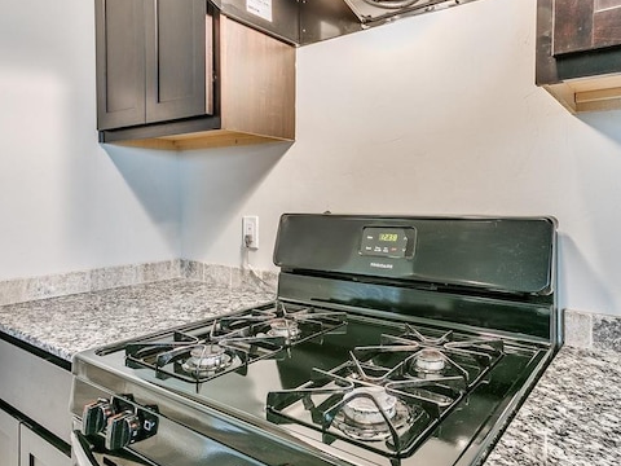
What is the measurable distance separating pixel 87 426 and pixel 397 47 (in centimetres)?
113

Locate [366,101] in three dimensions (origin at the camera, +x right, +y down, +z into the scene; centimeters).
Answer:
(17, -39, 128)

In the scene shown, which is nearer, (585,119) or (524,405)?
(524,405)

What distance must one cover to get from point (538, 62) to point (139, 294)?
138 centimetres

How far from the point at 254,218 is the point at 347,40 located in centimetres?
67

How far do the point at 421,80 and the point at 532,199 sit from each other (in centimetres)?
43

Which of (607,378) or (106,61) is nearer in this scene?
(607,378)

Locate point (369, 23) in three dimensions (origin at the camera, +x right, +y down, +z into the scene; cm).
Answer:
(17, -60, 124)

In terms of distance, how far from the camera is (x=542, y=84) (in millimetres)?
686

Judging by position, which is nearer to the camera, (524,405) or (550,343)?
(524,405)

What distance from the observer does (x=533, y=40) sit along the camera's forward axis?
3.17 feet

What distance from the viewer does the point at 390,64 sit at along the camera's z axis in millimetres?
1217

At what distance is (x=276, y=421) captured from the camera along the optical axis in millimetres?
623

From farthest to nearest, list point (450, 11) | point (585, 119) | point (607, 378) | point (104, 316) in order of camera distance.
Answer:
point (104, 316) > point (450, 11) > point (585, 119) > point (607, 378)

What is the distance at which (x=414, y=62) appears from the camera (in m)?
1.17

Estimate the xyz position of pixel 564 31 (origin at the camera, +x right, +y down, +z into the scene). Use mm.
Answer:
(393, -311, 640)

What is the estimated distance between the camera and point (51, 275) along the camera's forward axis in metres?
1.53

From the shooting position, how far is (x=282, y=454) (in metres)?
0.58

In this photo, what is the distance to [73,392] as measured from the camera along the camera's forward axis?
971 mm

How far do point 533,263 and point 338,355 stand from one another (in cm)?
45

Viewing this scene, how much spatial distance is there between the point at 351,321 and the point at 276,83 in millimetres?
781

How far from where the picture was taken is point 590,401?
66 cm

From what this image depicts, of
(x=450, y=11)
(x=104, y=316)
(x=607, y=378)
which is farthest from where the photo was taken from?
(x=104, y=316)
